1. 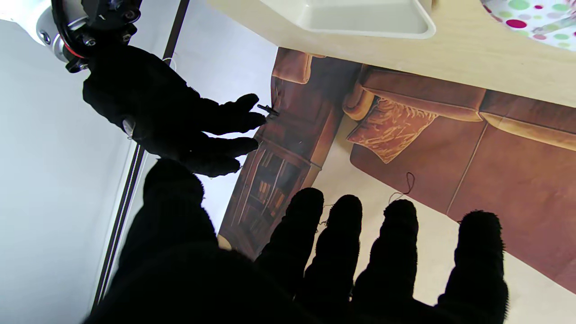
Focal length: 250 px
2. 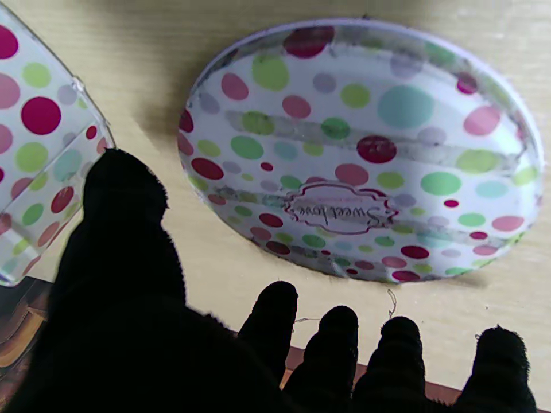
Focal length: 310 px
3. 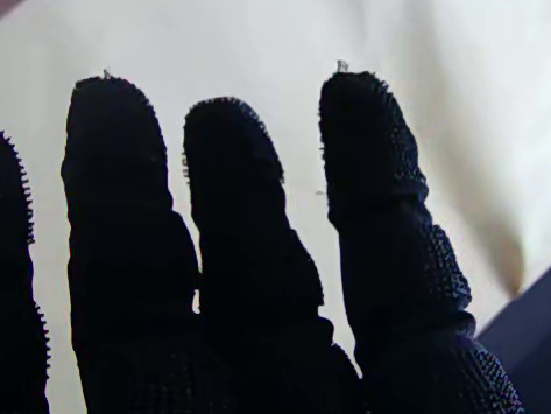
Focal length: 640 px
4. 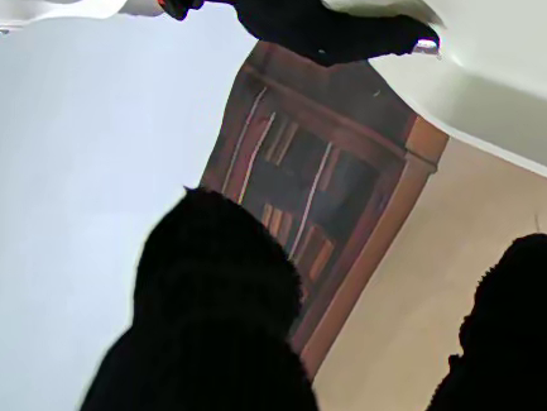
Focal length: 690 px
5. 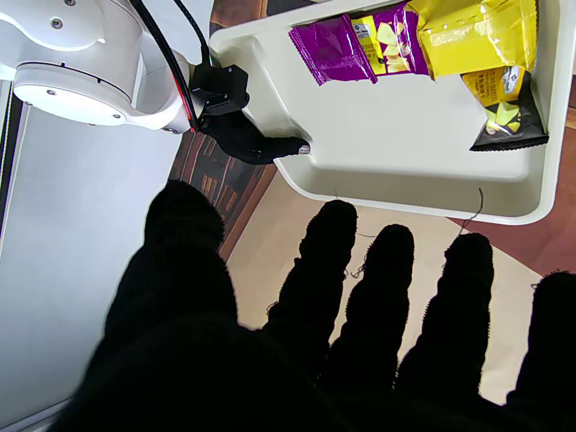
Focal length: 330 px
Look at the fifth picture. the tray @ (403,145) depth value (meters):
0.36
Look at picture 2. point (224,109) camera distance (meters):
0.10
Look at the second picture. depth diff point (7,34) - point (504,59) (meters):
0.03
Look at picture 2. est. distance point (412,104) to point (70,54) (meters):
0.12
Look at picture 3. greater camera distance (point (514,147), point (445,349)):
point (514,147)
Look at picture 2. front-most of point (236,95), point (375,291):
point (236,95)
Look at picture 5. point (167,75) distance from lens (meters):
0.32
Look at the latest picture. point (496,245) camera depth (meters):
0.64
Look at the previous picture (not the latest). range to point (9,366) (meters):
1.27
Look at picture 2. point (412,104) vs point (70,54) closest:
point (412,104)
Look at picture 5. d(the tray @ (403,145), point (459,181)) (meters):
0.07
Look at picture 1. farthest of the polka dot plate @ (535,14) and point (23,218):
point (23,218)
